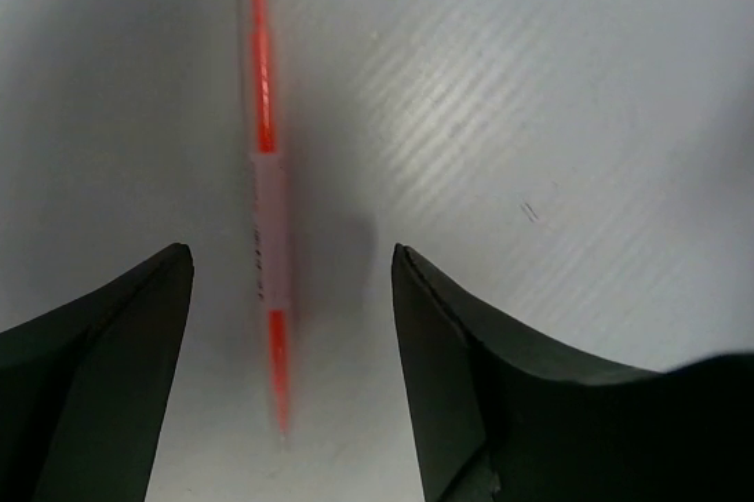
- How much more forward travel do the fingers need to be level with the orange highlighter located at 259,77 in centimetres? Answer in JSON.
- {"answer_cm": 4.3}
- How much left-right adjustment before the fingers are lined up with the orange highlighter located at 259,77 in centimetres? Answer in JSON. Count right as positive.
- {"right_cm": -0.9}
